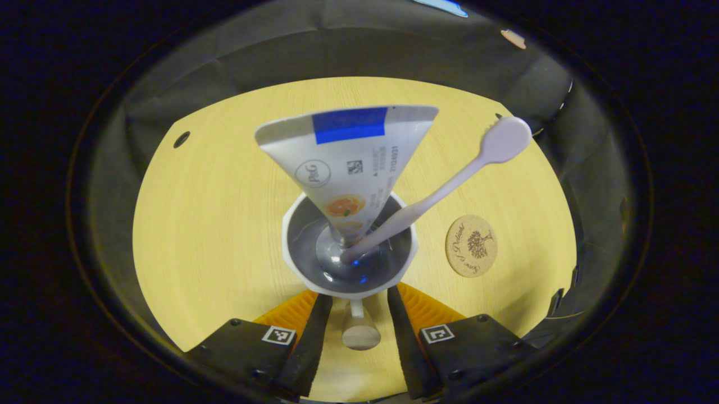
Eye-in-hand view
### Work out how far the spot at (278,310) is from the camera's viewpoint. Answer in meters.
0.091 m.

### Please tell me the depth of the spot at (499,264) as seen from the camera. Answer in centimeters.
22.0 cm.

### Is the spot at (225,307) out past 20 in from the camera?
No.

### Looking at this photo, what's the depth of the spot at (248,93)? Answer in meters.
0.306 m.

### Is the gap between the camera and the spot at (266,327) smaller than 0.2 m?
Yes.

